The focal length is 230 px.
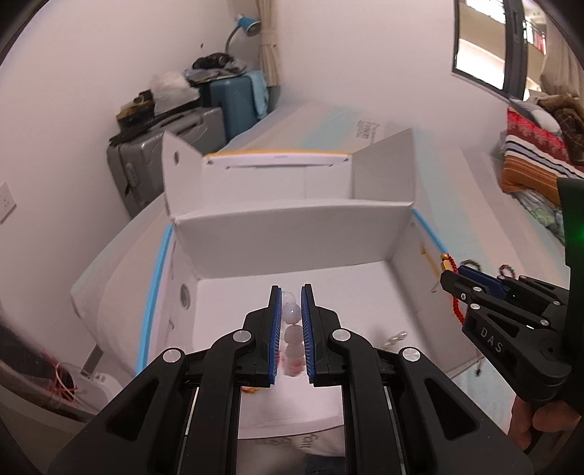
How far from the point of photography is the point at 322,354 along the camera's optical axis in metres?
0.07

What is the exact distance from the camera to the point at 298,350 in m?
0.10

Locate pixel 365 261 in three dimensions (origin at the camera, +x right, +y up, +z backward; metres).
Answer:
(0.123, -0.040, -0.361)

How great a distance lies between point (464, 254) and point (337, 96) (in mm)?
1067

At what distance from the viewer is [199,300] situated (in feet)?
0.99

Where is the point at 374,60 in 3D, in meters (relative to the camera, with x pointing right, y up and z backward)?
(0.436, 0.928, -0.862)

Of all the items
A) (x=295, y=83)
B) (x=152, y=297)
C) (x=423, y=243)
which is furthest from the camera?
(x=295, y=83)

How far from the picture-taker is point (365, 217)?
29.8 cm

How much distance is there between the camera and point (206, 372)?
0.05 m

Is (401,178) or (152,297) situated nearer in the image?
(152,297)

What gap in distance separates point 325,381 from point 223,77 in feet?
3.58

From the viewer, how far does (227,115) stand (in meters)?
0.84

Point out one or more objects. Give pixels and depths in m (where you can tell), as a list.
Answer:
- open white box [292,240]: 0.305 m
- pale pink bead bracelet [293,329]

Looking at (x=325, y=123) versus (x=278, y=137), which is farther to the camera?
(x=325, y=123)

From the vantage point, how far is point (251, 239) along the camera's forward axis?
0.29m

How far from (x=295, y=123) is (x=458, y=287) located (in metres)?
0.95

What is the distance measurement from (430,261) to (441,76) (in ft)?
3.91

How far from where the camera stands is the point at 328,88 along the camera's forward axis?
1.05m
